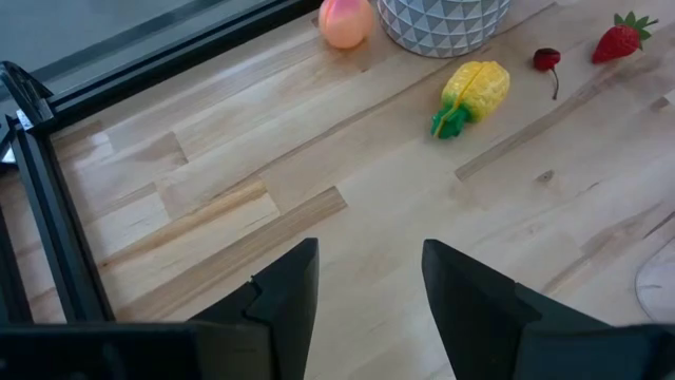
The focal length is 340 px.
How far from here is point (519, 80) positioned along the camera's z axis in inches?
13.17

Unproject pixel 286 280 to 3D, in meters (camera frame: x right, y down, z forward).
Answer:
(-0.012, 0.019, 0.075)

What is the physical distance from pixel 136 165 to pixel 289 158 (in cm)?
14.0

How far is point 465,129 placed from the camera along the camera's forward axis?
1.040 feet

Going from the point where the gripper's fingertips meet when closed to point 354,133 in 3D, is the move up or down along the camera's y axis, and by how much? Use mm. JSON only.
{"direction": "up", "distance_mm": 74}

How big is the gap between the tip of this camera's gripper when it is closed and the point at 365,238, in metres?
0.176

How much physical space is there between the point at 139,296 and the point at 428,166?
0.265 meters

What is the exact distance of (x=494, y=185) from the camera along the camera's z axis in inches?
11.75

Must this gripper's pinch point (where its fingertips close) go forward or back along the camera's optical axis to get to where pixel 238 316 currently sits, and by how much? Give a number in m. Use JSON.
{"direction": "back", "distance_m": 0.050}

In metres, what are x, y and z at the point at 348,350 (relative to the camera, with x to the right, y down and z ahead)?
(0.006, 0.119, 0.256)

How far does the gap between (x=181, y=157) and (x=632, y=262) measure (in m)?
0.394

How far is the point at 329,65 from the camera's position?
343 mm

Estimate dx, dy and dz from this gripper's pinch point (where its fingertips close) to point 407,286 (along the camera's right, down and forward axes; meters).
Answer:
(0.043, 0.055, 0.161)

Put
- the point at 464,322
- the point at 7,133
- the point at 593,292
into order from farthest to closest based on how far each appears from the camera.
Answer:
the point at 7,133
the point at 593,292
the point at 464,322

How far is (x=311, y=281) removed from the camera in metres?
0.088

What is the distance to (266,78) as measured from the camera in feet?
1.113

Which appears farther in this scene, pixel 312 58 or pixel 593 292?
pixel 312 58

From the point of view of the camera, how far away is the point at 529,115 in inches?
12.64

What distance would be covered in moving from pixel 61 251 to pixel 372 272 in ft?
0.817

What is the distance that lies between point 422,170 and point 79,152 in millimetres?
317

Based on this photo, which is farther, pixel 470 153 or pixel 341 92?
pixel 341 92

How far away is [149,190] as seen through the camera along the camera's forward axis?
30.2 cm

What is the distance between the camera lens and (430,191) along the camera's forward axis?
297 mm

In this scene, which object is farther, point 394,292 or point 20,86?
point 20,86

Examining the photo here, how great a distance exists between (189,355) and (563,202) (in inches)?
13.04

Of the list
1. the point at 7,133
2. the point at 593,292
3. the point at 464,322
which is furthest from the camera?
the point at 7,133

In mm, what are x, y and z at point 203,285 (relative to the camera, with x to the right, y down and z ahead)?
(-111, 74, 274)
